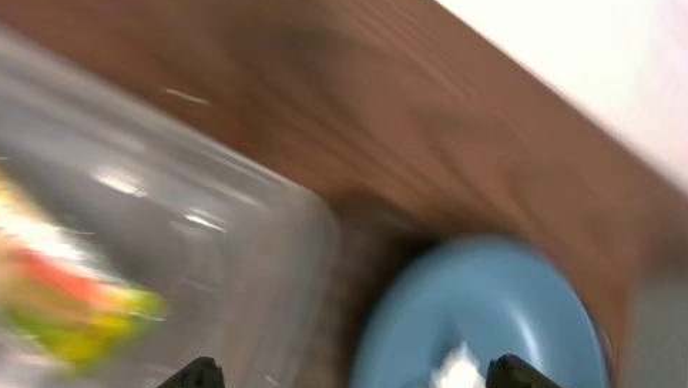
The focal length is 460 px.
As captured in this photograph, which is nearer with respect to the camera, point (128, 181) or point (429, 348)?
point (128, 181)

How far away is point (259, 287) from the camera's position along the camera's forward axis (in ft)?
0.88

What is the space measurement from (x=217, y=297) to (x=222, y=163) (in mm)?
77

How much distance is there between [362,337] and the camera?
29.3cm

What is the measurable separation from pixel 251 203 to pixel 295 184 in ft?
0.10

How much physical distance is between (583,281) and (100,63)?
0.40 meters

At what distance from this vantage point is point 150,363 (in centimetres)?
23.5

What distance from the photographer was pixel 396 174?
1.078 ft

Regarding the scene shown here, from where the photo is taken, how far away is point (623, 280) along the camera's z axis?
0.43 metres

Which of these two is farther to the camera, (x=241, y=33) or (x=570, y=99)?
(x=570, y=99)

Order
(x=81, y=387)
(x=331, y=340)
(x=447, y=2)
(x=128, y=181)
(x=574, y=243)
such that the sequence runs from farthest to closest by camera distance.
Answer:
(x=574, y=243), (x=447, y=2), (x=331, y=340), (x=128, y=181), (x=81, y=387)

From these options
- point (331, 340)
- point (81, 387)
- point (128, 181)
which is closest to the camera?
point (81, 387)

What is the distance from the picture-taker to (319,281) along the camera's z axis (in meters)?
0.29

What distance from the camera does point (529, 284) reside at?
314 millimetres

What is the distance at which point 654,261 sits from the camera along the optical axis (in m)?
0.46

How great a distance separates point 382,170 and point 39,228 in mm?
204

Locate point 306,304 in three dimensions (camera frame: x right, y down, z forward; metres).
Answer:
(-0.022, 0.067, 0.279)

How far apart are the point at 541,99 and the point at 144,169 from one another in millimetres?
337

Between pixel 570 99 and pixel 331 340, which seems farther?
pixel 570 99

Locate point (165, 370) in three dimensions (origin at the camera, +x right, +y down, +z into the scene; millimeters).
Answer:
(-93, 92, 238)

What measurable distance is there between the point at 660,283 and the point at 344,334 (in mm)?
339

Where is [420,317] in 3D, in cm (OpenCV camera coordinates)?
(5.3, 8.5, 31.3)

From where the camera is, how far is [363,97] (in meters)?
0.33
